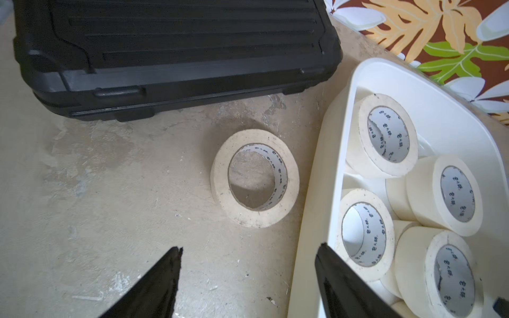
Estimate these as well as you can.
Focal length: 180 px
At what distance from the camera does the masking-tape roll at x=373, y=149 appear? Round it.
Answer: approximately 24 cm
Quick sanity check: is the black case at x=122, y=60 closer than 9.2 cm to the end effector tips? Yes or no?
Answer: no
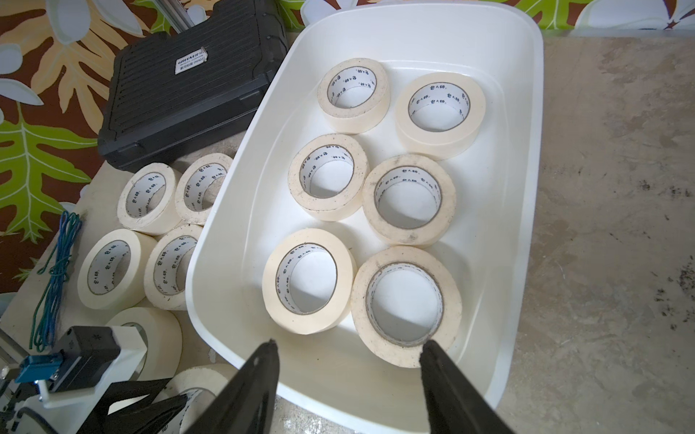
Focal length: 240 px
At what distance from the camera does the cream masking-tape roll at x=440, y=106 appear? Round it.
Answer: approximately 38 cm
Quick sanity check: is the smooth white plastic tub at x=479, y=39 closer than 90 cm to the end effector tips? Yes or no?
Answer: yes
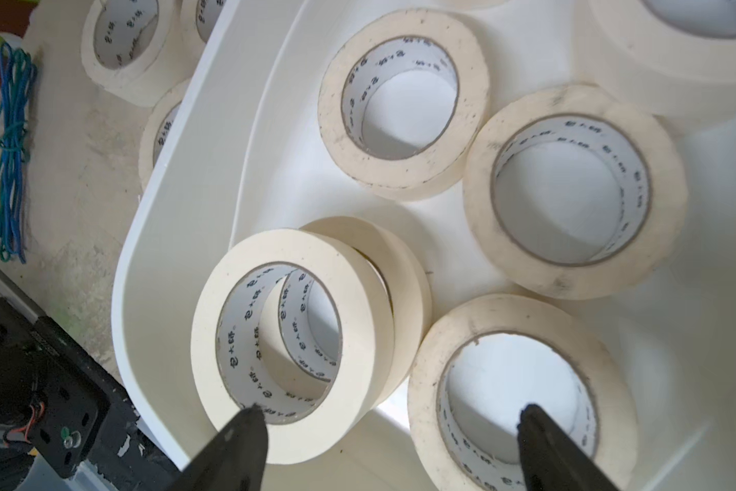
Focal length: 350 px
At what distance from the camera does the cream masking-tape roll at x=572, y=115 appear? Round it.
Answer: approximately 19 cm
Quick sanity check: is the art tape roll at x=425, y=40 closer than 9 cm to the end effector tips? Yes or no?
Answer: no
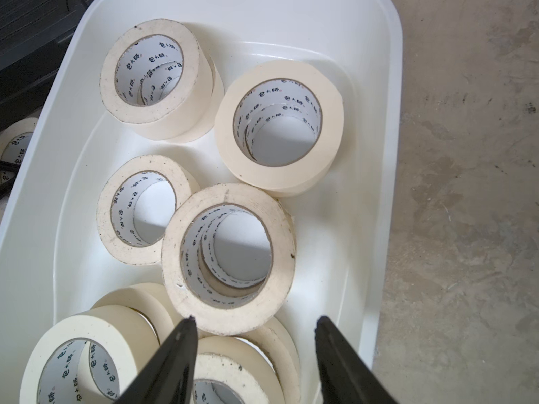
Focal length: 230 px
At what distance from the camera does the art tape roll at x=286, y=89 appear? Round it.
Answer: approximately 22 cm
